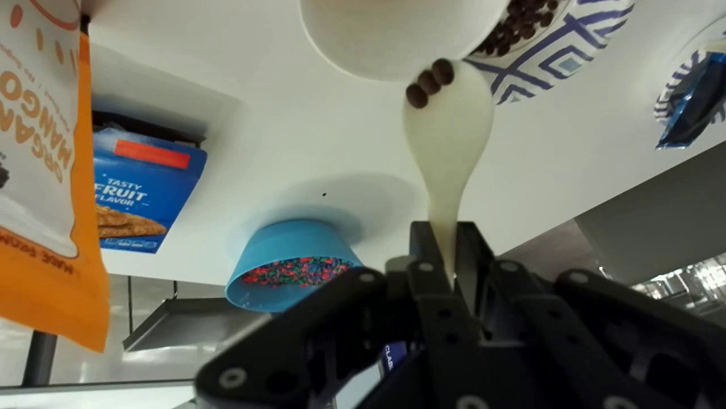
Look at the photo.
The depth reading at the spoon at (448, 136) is 17.1 cm.
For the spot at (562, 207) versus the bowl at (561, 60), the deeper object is the spot at (562, 207).
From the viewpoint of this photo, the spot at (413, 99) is 17.5 cm away.
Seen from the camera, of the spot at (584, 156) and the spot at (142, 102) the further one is the spot at (584, 156).
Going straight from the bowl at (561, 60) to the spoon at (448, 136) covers 21.7 cm.
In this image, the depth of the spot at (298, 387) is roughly 8.5 cm.
